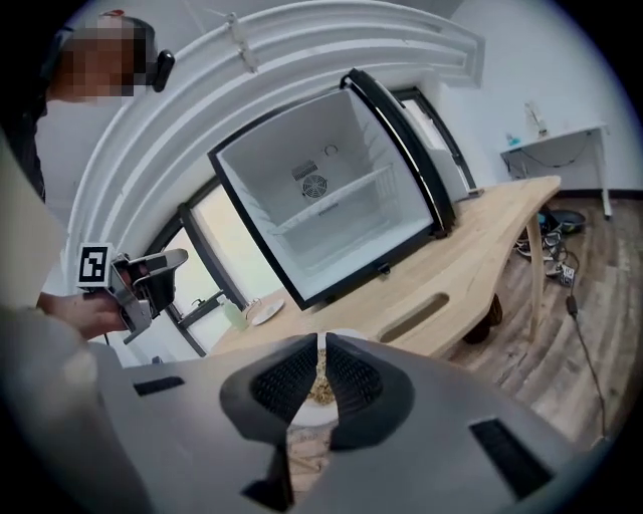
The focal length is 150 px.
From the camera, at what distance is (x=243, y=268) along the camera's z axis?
3.954 ft

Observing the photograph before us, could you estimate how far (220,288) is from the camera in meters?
1.145

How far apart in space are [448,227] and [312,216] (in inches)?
15.99

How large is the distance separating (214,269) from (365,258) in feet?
4.096

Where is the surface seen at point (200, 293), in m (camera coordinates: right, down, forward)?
(-1.156, 0.325, 1.215)

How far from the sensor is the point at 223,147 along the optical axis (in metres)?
0.276

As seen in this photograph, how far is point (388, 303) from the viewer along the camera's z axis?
0.819ft

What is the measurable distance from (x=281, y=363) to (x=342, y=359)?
36 millimetres

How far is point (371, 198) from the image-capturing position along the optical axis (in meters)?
0.511

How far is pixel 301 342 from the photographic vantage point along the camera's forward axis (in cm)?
9.1

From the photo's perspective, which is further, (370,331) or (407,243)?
(407,243)

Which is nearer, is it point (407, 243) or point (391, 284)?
point (391, 284)

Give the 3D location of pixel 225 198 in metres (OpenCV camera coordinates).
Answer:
(-0.799, -0.517, 1.098)

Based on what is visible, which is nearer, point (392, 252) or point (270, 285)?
point (392, 252)

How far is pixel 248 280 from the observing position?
4.021ft

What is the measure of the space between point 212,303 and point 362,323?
1.463m

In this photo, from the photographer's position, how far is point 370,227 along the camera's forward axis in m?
0.530

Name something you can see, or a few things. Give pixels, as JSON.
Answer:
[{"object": "grain plate", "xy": [308, 415]}]
